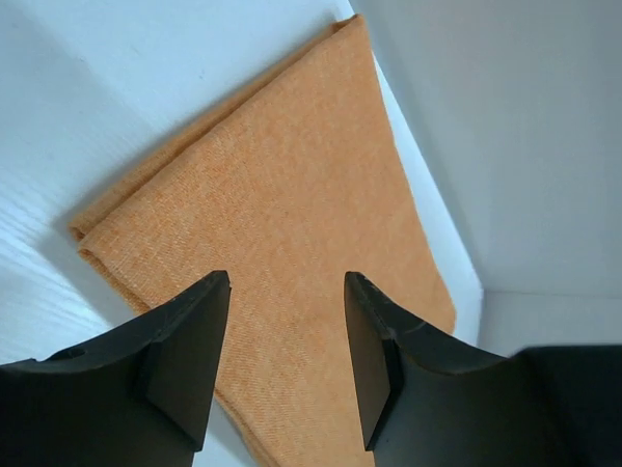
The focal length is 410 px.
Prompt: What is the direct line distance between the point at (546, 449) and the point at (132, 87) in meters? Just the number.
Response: 0.252

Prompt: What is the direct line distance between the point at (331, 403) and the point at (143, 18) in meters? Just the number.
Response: 0.329

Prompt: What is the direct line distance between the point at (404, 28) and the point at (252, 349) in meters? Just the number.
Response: 0.404

